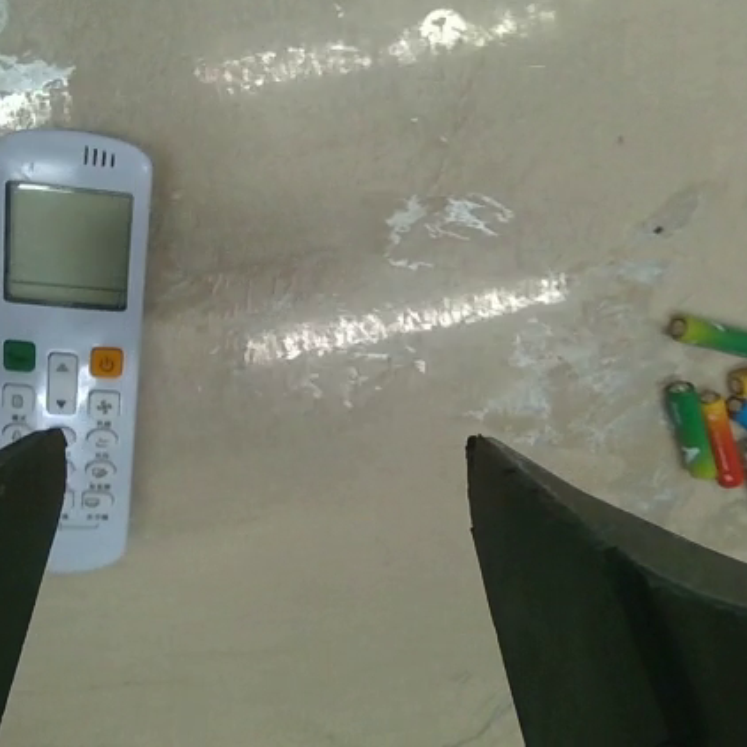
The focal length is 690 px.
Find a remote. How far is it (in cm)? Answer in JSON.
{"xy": [71, 190], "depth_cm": 19.9}
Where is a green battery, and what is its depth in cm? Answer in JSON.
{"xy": [689, 330], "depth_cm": 26.0}
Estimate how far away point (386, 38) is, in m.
0.219
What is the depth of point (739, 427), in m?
0.281
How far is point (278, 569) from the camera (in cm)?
27.2
